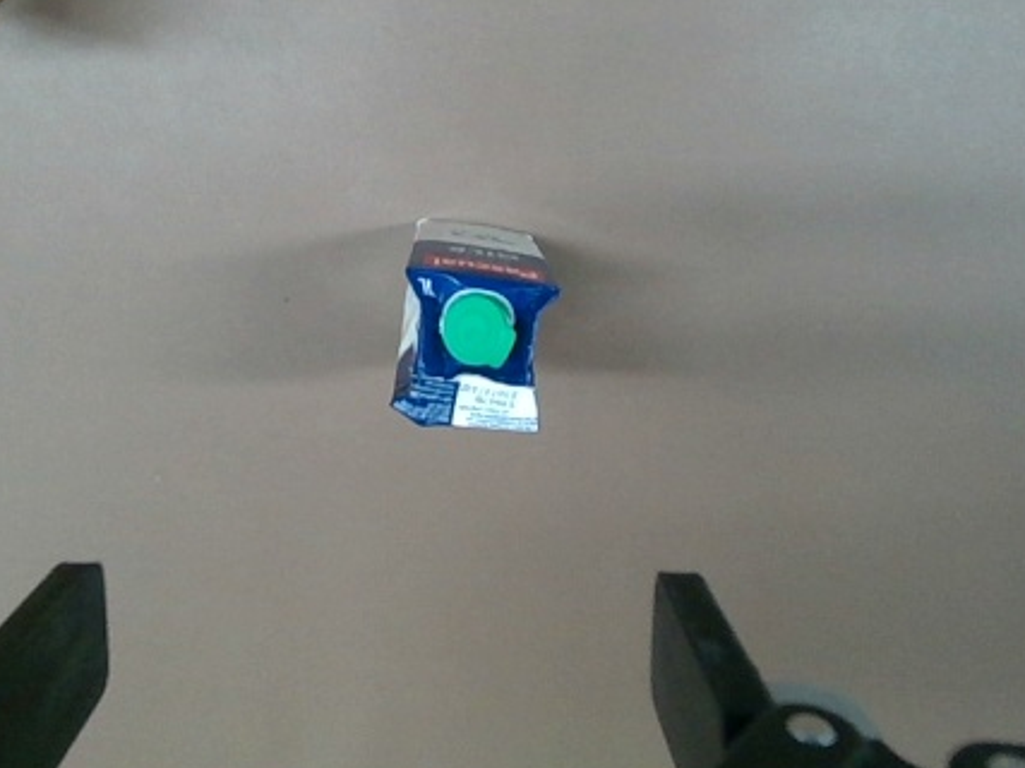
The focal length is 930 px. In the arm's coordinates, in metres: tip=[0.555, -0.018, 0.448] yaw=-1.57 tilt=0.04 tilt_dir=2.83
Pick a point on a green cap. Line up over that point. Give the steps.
Green cap: pixel (476, 322)
Spot straight below the gripper: (424, 337)
Error right in the image ≈ 0.024 m
Error up in the image ≈ 0.007 m
Image right, in the arm's axes = (cos(yaw), sin(yaw)) = (cos(-1.57), sin(-1.57)) = (0.001, -1.000)
Image up, in the arm's axes = (-sin(yaw), cos(yaw)) = (1.000, 0.001)
Move = error right * image right + error up * image up = 0.024 * (0.001, -1.000) + 0.007 * (1.000, 0.001) = (0.007, -0.024) m
Target = tip + move = (0.555, -0.018) + (0.007, -0.024) = (0.562, -0.042) m
Length of the move = sqrt(0.007^2 + (-0.024)^2) = 0.025 m
Lined up already (within 0.02 m)? 0.025 >= 0.02, so no
